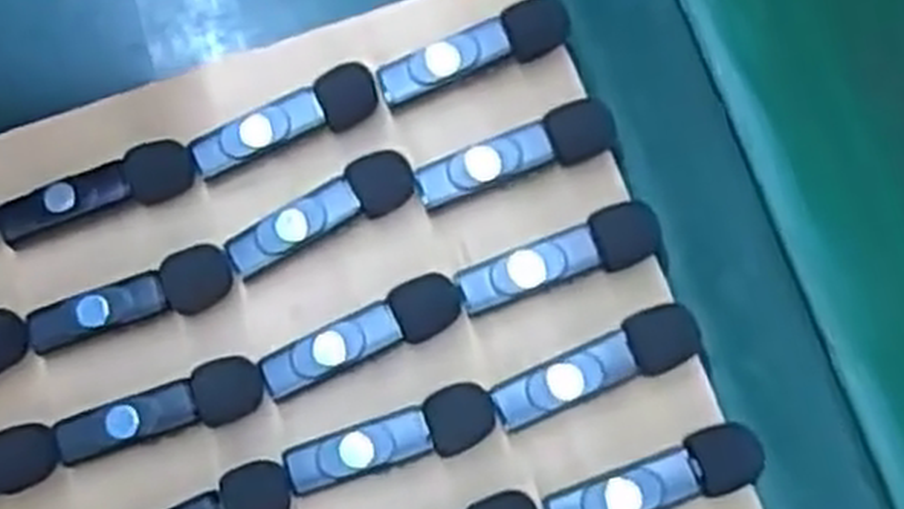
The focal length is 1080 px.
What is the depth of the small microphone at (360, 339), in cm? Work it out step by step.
Opposite edges: (265, 388), (459, 291)
Actual size across the view ≈ 6.7 cm
Size in the image = sqrt((459 - 265)^2 + (388 - 291)^2) = 217 px
Distance = focal length * actual size / size in the image = 1080 * 6.7 / 217 = 33.3 cm
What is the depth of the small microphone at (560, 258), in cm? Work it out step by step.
Opposite edges: (460, 290), (657, 224)
Actual size across the view ≈ 6.5 cm
Size in the image = sqrt((657 - 460)^2 + (290 - 224)^2) = 208 px
Distance = focal length * actual size / size in the image = 1080 * 6.5 / 208 = 33.8 cm
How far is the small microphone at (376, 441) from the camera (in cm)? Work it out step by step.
Opposite edges: (290, 485), (492, 405)
Actual size across the view ≈ 6.6 cm
Size in the image = sqrt((492 - 290)^2 + (485 - 405)^2) = 217 px
Distance = focal length * actual size / size in the image = 1080 * 6.6 / 217 = 32.8 cm
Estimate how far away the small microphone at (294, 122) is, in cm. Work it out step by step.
Opposite edges: (197, 171), (375, 80)
Actual size across the view ≈ 6.6 cm
Size in the image = sqrt((375 - 197)^2 + (171 - 80)^2) = 200 px
Distance = focal length * actual size / size in the image = 1080 * 6.6 / 200 = 35.6 cm
